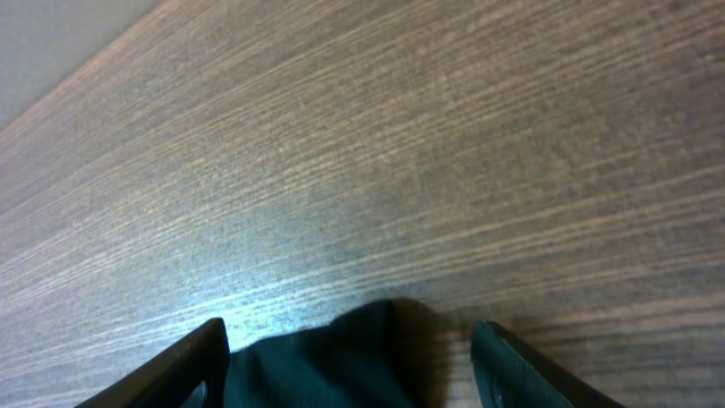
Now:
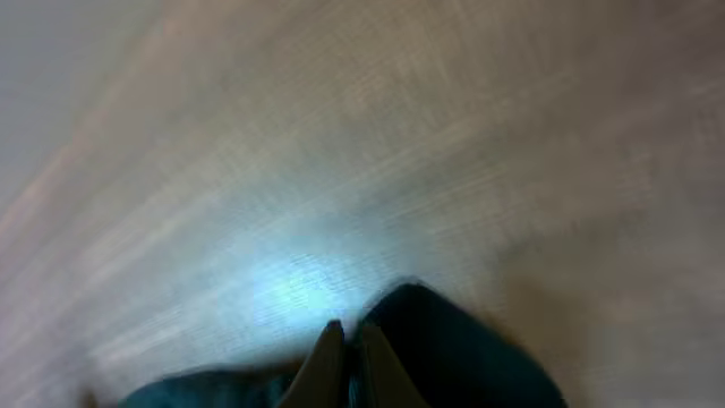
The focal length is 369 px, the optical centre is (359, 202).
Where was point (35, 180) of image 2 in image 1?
out of view
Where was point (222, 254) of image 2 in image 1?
[94, 343]
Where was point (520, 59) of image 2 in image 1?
[517, 180]
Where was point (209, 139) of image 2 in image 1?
[121, 188]
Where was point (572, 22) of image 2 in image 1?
[594, 145]
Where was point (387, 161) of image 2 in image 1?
[320, 277]
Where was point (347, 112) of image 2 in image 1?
[283, 196]
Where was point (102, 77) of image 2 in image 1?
[32, 87]
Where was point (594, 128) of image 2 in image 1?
[615, 308]
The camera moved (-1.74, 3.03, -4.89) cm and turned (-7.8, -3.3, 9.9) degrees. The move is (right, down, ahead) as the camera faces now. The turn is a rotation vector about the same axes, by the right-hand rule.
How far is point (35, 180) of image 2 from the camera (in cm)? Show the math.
Same point in image 1: out of view, so can't triangulate
Depth by eye ≈ 43.4 cm
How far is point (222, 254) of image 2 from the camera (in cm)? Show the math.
Same point in image 1: (94, 343)
Lens distortion: small
With the camera's turn undone = (94, 343) rotated by (7.8, 3.3, -9.9) degrees = (158, 322)
Disparity in y = 322 − 254 = 68 px
Pixels from centre = 322 − 202 = 120 px
Depth = (focal length × move down − pixels from centre × move ahead) ÷ disparity = (369 × 3.03 − 120 × (-4.89)) ÷ 68 = (1118.07 − (-586.8)) ÷ 68 = 1704.87 ÷ 68 = 25.1 cm
